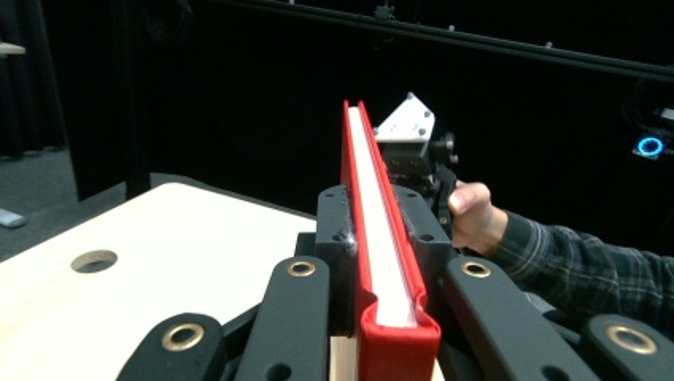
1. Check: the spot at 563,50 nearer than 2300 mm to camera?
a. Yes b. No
a.
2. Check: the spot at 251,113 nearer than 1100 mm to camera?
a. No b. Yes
a.
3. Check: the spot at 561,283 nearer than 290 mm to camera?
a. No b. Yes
a.
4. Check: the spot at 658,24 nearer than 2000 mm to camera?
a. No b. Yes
b.
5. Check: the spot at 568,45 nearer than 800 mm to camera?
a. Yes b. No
b.
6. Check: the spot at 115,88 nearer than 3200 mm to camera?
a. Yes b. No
a.
